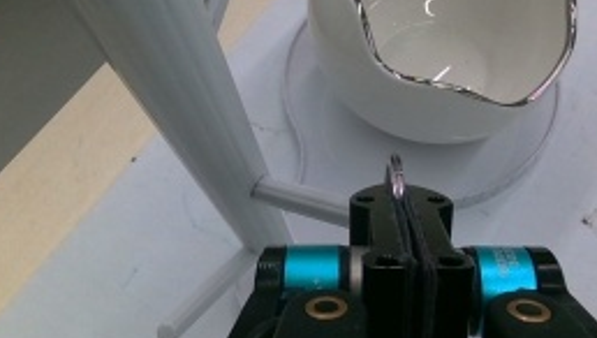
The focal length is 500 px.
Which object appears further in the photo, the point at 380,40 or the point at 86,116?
the point at 86,116

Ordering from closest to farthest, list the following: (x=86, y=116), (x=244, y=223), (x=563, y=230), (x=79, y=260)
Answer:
1. (x=244, y=223)
2. (x=563, y=230)
3. (x=79, y=260)
4. (x=86, y=116)

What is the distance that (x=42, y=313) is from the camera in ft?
0.916

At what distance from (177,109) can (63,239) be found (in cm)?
22.8

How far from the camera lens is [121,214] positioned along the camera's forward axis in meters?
0.299

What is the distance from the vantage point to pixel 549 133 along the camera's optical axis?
0.291 m

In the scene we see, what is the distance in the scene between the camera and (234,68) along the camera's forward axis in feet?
1.096

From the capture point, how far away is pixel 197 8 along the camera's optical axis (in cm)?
8.8

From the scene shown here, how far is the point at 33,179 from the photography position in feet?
1.118

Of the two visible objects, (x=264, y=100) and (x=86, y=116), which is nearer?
(x=264, y=100)

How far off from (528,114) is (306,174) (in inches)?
5.33

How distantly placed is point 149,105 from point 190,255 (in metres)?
0.194

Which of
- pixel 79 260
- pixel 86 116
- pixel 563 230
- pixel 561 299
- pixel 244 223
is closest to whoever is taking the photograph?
pixel 561 299

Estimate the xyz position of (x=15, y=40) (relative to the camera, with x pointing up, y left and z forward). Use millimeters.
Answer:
(278, 615, 1179)

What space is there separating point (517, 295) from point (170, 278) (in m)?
0.235

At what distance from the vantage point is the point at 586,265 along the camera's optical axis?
0.849 ft

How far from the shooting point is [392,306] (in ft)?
0.264

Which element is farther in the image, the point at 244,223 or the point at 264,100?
the point at 264,100

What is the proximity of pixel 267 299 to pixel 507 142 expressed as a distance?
234mm

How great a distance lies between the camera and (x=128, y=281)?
0.282m

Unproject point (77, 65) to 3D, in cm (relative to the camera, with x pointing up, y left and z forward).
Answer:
(21.8, 46.8, 113.9)

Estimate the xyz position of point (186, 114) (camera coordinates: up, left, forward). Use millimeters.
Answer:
(11, 22, 105)

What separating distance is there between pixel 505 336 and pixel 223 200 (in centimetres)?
9.6
